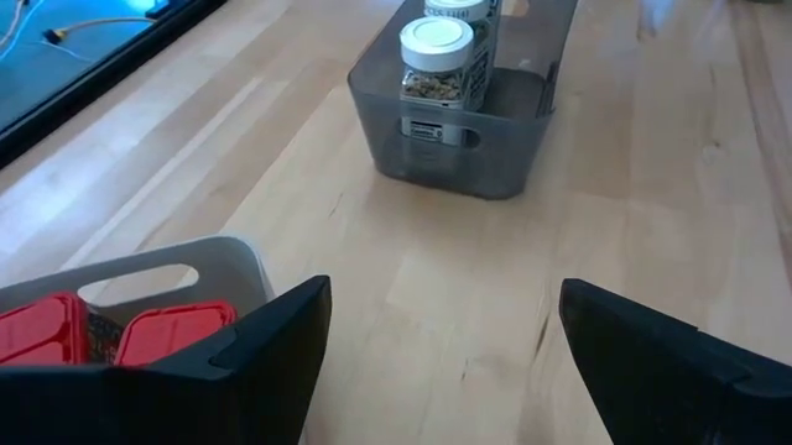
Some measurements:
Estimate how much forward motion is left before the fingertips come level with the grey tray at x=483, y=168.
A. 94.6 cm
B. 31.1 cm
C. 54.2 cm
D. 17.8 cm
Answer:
D.
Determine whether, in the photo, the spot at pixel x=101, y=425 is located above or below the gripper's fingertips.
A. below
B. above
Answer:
A.
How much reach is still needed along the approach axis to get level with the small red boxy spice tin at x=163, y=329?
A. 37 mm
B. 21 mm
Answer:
A.
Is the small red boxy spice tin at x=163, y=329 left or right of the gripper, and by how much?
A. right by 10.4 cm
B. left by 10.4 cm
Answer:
B.
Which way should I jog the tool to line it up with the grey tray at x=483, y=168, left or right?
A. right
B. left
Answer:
A.
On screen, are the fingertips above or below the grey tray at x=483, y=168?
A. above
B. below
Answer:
B.
